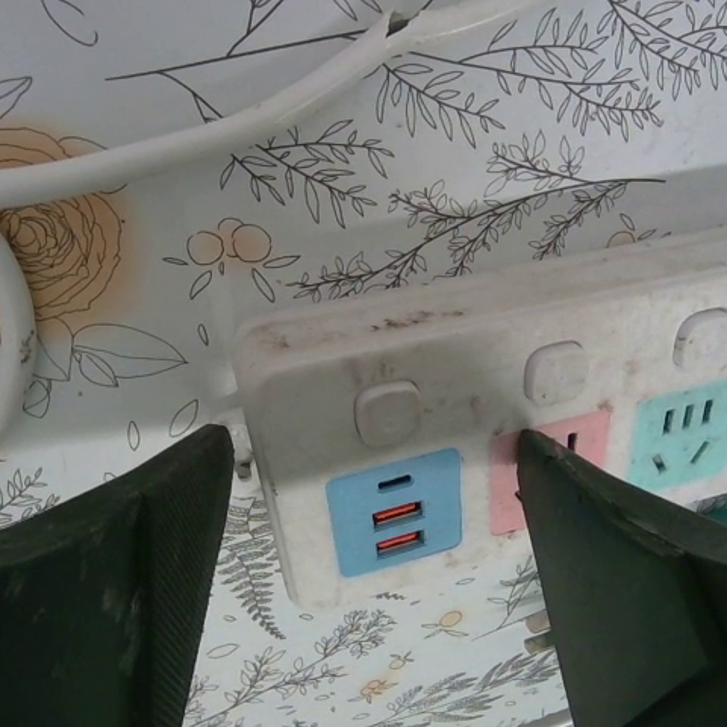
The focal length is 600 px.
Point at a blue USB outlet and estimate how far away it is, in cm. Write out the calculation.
Pixel: (394, 514)
Edge pixels: (334, 530), (460, 496)
Span in pixels = √((460 − 334)² + (530 − 496)²) = 131 px
Real span ≈ 3.3 cm
Depth = focal length × real span / span in pixels = 600 × 3.3 / 131 = 15.1 cm
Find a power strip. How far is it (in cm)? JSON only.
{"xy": [694, 355], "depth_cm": 15.0}
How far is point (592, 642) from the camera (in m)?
0.10
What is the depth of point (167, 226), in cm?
13.3
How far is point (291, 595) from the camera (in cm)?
15.5
